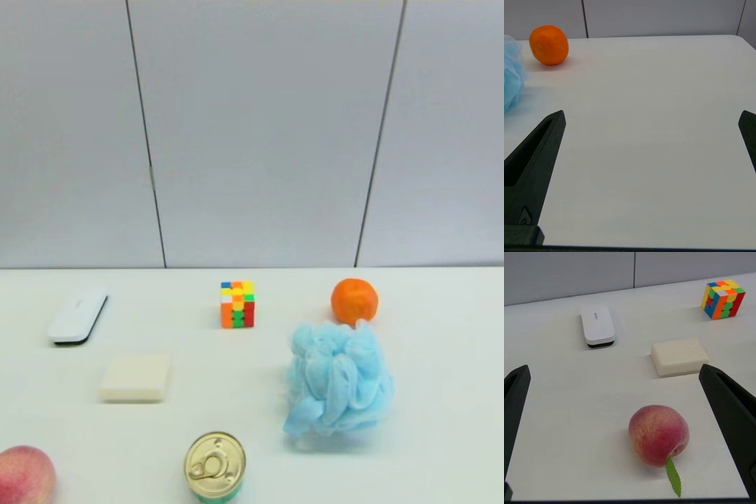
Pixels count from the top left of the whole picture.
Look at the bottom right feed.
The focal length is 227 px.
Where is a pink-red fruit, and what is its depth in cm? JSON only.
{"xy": [658, 434], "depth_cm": 25.5}
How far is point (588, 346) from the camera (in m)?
0.461
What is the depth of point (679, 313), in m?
0.508
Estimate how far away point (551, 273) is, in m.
0.546
